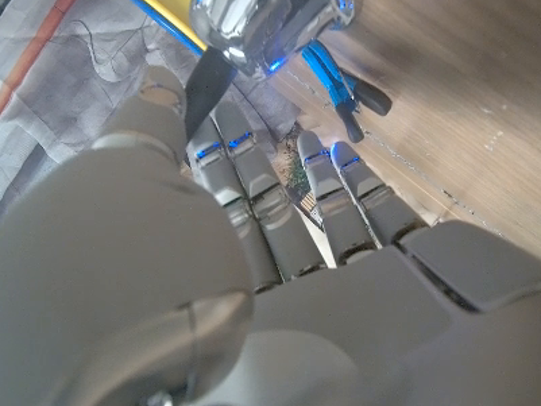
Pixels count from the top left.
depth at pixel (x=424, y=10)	9.8 cm
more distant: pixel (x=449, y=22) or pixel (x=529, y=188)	pixel (x=529, y=188)
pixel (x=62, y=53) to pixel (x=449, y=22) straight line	91.9 cm
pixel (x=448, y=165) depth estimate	23.0 cm
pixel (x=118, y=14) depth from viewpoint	73.8 cm
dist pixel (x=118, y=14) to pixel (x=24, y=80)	28.3 cm
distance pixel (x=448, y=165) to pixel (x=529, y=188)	7.6 cm
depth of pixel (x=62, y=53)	77.6 cm
